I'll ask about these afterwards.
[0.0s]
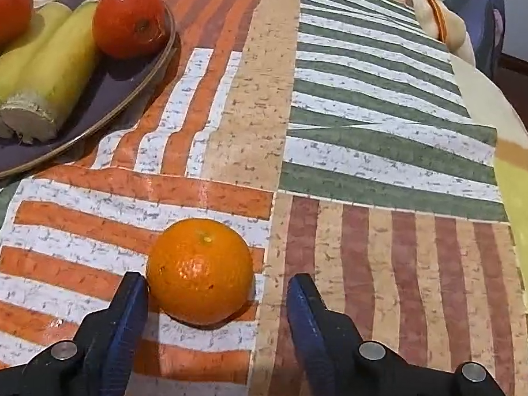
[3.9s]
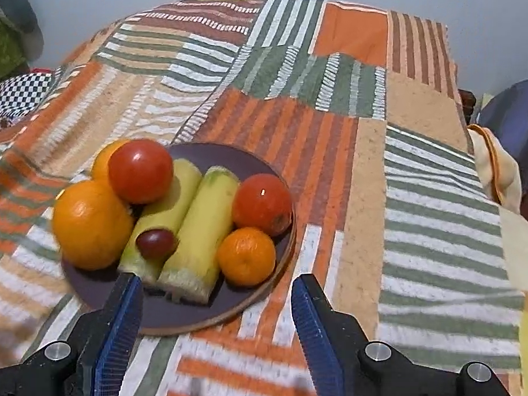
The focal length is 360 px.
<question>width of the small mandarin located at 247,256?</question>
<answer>The small mandarin located at 247,256 is approximately 39 millimetres in width.</answer>
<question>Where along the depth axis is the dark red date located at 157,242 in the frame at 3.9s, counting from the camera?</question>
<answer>The scene depth at the dark red date located at 157,242 in the frame at 3.9s is 231 millimetres.</answer>
